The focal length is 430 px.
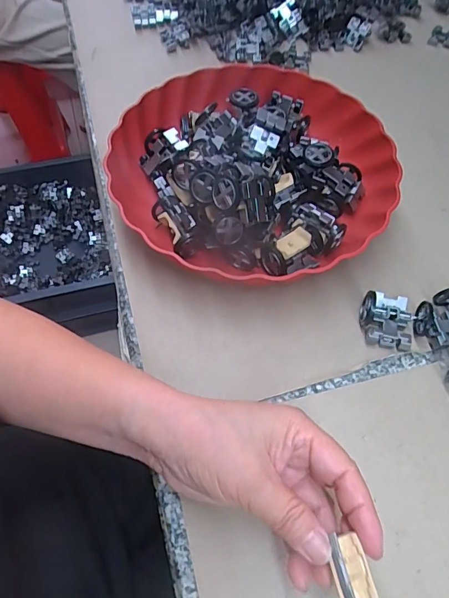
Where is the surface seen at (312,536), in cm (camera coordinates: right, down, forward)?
(4.5, 12.0, 21.5)

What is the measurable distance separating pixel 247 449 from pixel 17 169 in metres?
1.240

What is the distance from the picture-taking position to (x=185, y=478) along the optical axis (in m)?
0.231

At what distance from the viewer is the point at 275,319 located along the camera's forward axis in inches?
13.08

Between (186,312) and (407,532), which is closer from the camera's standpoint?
(407,532)

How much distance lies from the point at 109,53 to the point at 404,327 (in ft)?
1.590

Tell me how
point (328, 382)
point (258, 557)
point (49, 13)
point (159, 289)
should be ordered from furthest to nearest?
point (49, 13) > point (159, 289) > point (328, 382) > point (258, 557)

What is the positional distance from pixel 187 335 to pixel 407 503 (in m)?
0.193

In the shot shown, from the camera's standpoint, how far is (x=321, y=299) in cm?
34.7

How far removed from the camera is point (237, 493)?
21.6 centimetres

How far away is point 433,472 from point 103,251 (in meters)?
0.946

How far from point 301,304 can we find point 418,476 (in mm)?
145

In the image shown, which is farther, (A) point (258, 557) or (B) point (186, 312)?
(B) point (186, 312)

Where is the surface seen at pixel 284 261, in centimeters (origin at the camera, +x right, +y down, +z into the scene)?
(4.9, -3.1, 34.9)

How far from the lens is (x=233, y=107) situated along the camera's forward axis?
16.31 inches

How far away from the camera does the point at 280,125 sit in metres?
0.384

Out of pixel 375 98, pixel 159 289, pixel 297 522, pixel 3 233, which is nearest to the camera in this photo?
pixel 297 522

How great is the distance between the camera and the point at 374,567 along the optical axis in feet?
0.852

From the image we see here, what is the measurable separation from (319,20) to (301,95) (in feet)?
0.610

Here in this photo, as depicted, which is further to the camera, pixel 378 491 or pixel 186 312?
pixel 186 312

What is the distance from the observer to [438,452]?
0.295 m

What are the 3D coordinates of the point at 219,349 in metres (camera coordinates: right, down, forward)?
(-0.004, 0.039, 0.329)

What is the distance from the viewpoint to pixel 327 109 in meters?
0.423
